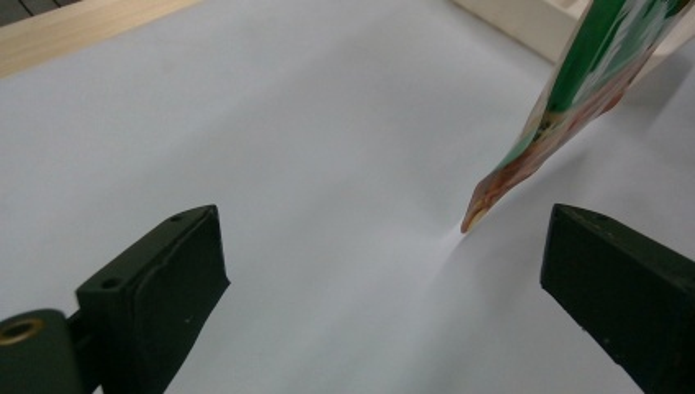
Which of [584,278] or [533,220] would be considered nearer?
[584,278]

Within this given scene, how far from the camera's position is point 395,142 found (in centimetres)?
27.8

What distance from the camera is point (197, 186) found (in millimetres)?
242

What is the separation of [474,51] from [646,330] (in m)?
0.328

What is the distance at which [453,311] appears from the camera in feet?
0.719

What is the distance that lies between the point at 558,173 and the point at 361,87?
17.3 centimetres

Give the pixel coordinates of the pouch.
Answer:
[574, 107]

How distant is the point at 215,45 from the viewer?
12.16 inches

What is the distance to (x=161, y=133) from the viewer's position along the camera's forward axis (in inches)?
10.23

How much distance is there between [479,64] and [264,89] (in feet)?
0.653

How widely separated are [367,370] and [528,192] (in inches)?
6.86

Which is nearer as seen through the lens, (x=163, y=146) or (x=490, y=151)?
(x=163, y=146)

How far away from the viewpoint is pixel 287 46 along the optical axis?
31.7 centimetres

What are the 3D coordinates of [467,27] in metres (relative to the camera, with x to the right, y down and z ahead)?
(0.122, -0.172, 0.358)

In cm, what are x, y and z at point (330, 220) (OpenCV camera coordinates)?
(-1.2, 1.6, 24.0)

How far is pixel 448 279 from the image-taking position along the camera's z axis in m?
0.228

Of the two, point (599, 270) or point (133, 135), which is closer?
point (599, 270)

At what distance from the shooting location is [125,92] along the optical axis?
0.274m
